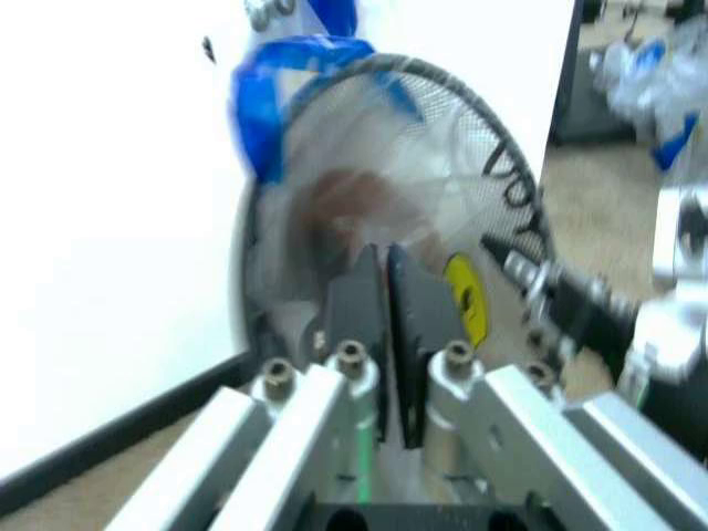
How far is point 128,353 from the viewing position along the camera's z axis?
0.502 meters

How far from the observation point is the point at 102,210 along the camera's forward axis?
41.5cm

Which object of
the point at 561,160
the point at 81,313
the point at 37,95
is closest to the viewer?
the point at 37,95

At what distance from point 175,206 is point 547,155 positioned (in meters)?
0.946

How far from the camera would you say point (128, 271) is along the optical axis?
1.500 feet

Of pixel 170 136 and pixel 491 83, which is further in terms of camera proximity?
pixel 491 83

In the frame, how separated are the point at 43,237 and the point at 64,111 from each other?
114 millimetres

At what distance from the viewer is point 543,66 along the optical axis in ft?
2.156

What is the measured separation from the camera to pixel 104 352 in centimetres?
48.5

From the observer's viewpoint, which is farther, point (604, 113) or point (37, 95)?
point (604, 113)

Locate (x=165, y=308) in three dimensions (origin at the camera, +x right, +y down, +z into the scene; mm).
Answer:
(-264, 41, 500)

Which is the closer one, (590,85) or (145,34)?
(145,34)

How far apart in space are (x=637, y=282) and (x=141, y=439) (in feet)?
2.995

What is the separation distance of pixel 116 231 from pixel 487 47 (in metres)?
0.572

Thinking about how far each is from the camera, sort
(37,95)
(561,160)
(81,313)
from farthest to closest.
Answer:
(561,160), (81,313), (37,95)

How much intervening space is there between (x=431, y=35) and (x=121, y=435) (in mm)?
647

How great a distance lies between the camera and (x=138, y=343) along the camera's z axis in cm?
50.3

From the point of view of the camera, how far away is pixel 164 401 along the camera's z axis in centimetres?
55.8

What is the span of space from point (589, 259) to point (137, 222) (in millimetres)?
811

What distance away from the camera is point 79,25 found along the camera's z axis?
0.343 meters

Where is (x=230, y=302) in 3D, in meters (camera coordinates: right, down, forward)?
(-0.186, 0.038, 0.542)

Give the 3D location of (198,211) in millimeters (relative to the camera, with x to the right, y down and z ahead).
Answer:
(-203, -56, 467)

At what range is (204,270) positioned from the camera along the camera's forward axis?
0.504 m
